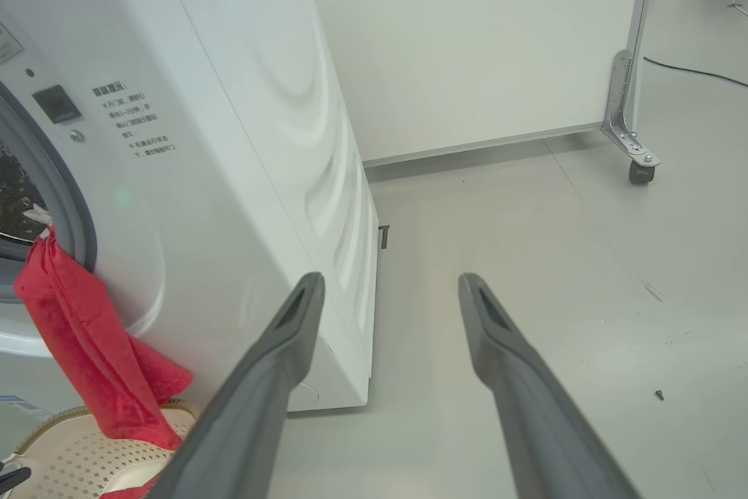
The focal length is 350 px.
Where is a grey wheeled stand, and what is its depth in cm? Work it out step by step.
Position in the image: (615, 128)
Endpoints: (611, 71), (640, 184)
Size in the image = √((640 - 611)² + (184 - 71)²) = 117 px
Physical size ≈ 24.4 cm
Distance = focal length · physical size / size in the image = 350 · 24.4 / 117 = 73.0 cm
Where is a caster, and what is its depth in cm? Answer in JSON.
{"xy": [639, 173], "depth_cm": 68.3}
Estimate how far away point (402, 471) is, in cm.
41.6
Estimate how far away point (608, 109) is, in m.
0.748
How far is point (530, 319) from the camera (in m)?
0.534
